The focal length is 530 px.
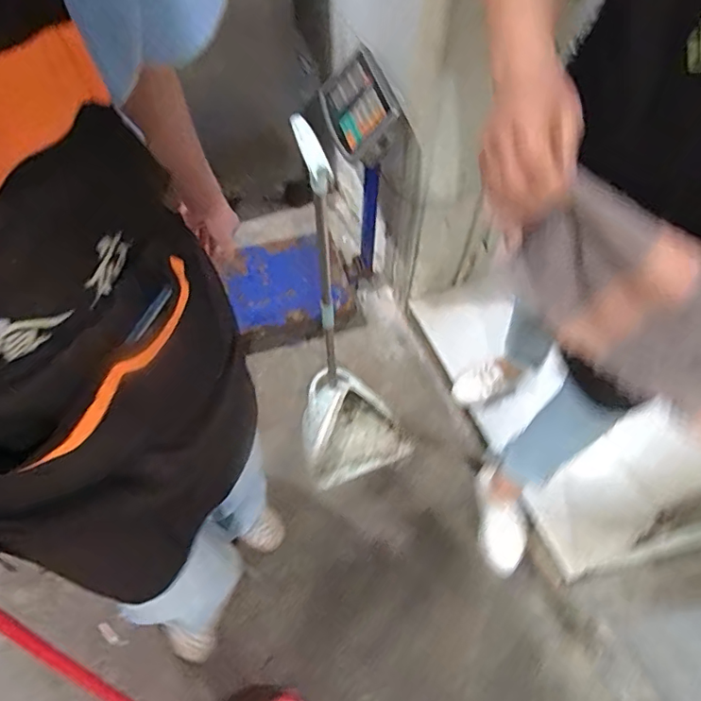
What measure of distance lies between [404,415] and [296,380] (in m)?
0.32

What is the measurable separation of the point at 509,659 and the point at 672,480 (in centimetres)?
52.1

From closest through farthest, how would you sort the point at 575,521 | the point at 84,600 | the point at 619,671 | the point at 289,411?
the point at 619,671, the point at 84,600, the point at 575,521, the point at 289,411

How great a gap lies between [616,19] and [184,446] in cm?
64.2

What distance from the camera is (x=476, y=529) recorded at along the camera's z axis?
1.19m

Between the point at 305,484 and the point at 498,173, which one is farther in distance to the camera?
the point at 305,484

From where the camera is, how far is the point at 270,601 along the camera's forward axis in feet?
3.87

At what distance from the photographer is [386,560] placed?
121.0 centimetres

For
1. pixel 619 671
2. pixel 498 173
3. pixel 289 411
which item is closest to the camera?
pixel 498 173

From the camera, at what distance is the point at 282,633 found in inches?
45.32

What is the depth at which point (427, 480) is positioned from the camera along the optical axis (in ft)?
4.26

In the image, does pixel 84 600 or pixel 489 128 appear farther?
pixel 84 600

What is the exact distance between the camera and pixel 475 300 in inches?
59.65

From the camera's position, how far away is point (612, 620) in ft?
3.42

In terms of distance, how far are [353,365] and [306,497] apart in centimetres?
45.2

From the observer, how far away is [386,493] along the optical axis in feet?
4.22

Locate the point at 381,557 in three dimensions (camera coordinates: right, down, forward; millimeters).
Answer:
(71, 478, 1215)

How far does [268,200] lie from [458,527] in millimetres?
1179

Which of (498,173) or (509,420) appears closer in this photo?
(498,173)

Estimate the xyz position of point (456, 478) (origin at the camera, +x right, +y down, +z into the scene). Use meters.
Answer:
(0.262, 0.316, 1.300)

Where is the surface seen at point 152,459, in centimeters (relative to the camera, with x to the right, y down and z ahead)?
(-20.7, 11.4, 55.2)

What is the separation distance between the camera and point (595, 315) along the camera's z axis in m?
0.47
